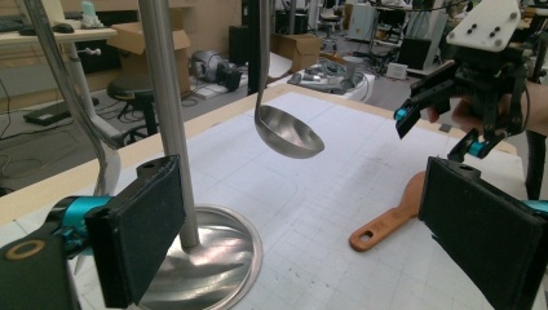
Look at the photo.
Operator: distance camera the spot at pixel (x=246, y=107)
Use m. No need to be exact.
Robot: 0.65 m.
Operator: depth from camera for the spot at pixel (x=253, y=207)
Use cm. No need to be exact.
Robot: 36 cm.
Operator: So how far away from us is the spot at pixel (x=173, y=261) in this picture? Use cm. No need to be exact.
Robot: 27 cm.
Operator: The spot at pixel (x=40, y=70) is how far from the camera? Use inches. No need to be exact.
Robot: 60 in.
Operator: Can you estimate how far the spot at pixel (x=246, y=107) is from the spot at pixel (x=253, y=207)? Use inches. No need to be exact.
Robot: 13 in.
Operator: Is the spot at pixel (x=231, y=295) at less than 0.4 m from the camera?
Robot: Yes.
